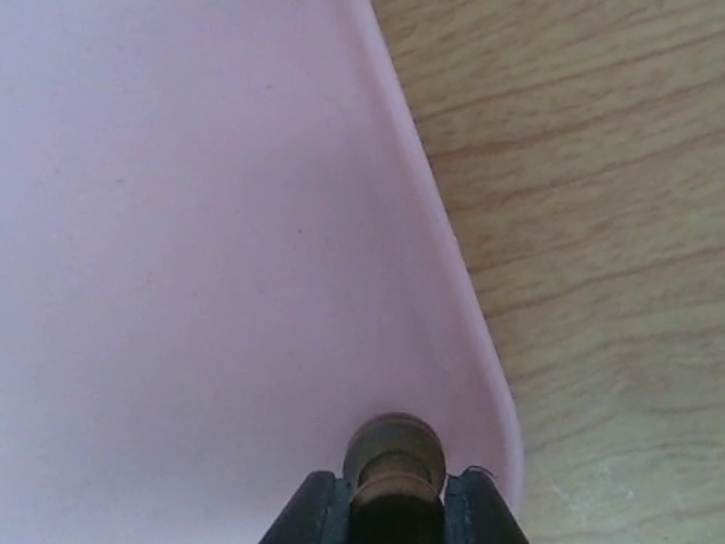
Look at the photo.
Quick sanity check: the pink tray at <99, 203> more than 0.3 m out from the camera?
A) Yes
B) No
B
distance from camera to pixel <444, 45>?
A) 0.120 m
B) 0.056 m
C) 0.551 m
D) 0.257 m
A
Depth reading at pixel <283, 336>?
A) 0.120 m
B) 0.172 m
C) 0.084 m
A
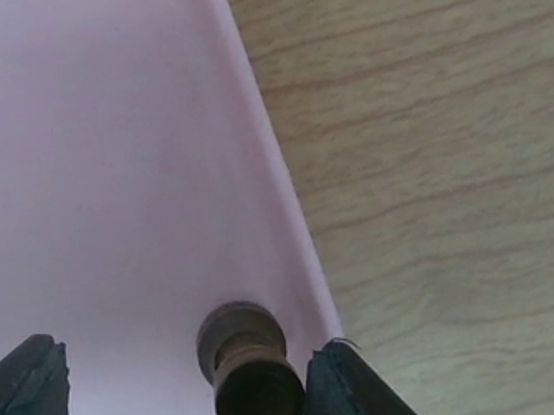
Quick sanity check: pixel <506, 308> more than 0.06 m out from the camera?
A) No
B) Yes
B
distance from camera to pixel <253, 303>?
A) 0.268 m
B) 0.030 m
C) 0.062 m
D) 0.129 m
D
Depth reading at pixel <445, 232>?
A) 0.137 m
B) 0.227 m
A
